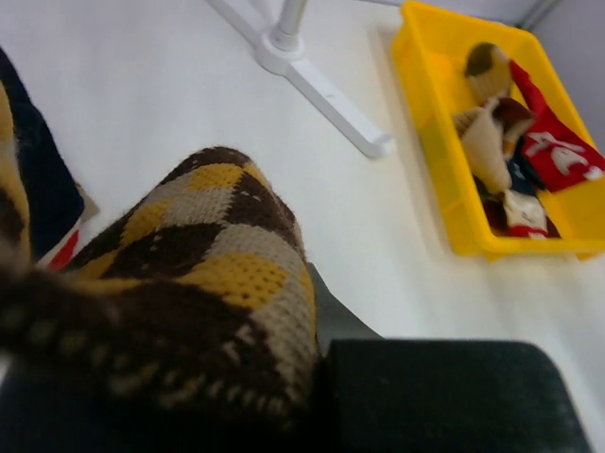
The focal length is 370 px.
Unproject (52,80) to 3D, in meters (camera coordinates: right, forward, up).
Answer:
(-0.244, 0.357, 0.144)

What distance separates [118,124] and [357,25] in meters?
0.385

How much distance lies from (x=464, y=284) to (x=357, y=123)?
0.218 meters

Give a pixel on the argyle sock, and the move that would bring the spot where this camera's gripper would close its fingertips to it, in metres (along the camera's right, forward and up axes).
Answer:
(208, 246), offset (-0.014, -0.083, 0.015)

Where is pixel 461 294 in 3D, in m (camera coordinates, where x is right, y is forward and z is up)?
(0.169, 0.394, -0.071)

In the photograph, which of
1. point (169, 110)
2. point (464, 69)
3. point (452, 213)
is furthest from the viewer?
point (464, 69)

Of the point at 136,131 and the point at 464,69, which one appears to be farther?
the point at 464,69

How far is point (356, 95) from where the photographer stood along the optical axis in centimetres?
48.3

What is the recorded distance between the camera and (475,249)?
39.4 cm

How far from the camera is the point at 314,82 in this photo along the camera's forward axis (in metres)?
0.440

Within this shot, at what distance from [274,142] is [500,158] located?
0.248 metres

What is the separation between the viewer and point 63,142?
0.333m

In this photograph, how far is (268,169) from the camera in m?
0.389

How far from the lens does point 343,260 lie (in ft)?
1.207

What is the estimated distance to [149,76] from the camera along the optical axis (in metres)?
0.394

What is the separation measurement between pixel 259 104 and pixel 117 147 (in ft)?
0.528

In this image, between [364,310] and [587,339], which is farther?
[587,339]

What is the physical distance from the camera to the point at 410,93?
49.9cm
